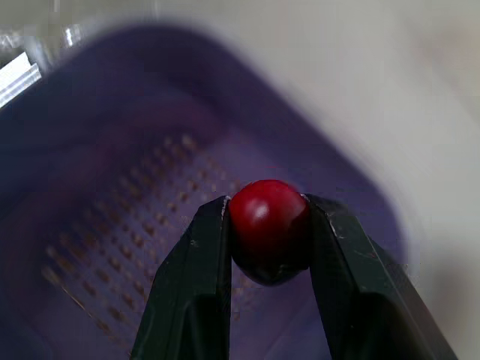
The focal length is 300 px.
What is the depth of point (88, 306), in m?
0.146
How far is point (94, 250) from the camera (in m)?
0.150
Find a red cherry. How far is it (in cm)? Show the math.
Location: (268, 211)
Opposite edges: (266, 180), (275, 284)
Size in pixels = sqrt((275 - 266)^2 + (284 - 180)^2) = 104 px
Actual size ≈ 3.0 cm
Depth = focal length * actual size / size in pixels = 300 * 3.0 / 104 = 8.7 cm
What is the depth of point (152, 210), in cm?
15.5
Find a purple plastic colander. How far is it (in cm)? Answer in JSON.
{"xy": [100, 228], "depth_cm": 15.2}
